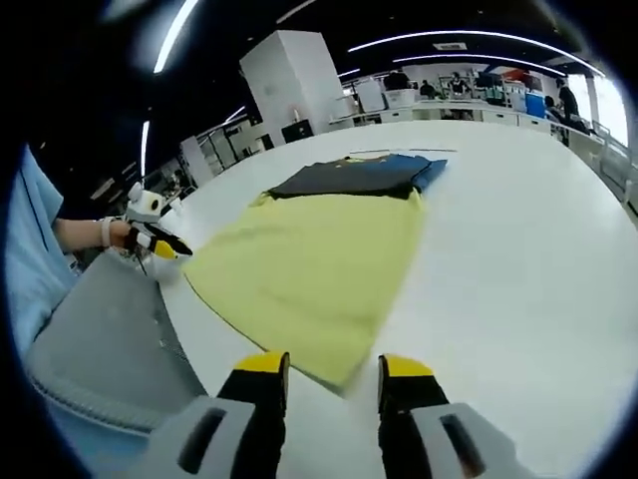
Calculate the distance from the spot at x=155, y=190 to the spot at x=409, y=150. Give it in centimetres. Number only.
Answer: 602.4
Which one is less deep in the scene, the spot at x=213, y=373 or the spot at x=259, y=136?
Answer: spot at x=213, y=373
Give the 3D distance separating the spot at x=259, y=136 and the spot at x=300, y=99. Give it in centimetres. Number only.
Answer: 126.4
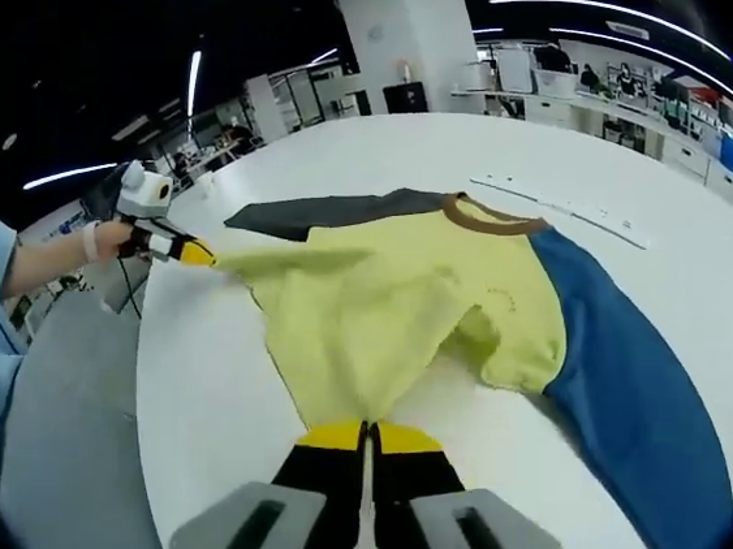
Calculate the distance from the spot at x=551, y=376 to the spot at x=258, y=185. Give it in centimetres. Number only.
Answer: 77.5
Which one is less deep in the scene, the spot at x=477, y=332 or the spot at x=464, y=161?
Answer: spot at x=477, y=332
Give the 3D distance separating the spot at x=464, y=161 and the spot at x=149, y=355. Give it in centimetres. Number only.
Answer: 60.8
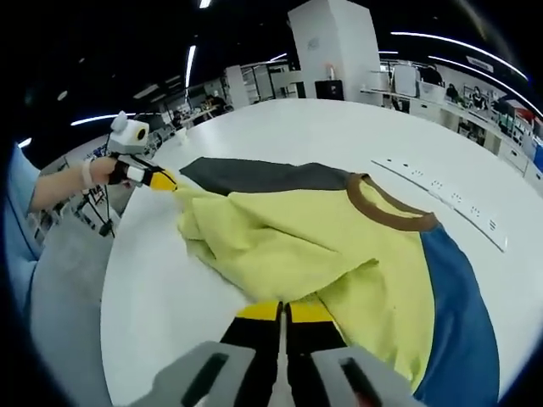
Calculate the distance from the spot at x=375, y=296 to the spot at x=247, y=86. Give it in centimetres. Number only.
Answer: 610.7
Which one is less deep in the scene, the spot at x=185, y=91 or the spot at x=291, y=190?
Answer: spot at x=291, y=190
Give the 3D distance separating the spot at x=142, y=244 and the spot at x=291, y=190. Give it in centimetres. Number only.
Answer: 27.1
